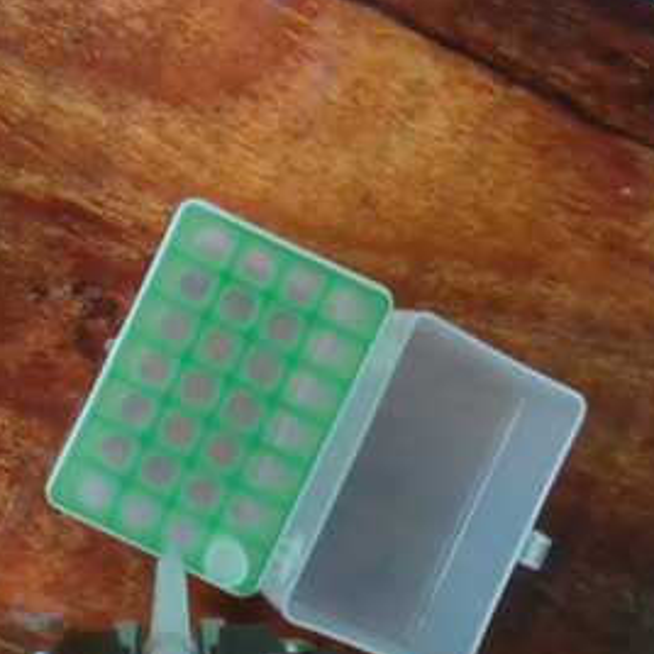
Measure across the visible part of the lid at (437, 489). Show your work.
Actual size ~ 14.5 cm
Endpoints: (363, 647), (502, 353)
Size in pixels = sqrt((502 - 363)**2 + (647 - 353)**2) = 325 px
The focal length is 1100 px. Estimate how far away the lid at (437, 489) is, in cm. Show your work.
Distance from the camera = focal length * actual size / size in pixels = 1100 * 14.5 / 325 = 49.1 cm
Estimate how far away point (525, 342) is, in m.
0.527
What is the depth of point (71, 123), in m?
0.528
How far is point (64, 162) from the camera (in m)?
0.528
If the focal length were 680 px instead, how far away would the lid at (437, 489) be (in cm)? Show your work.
Distance from the camera = focal length * actual size / size in pixels = 680 * 14.5 / 325 = 30.3 cm
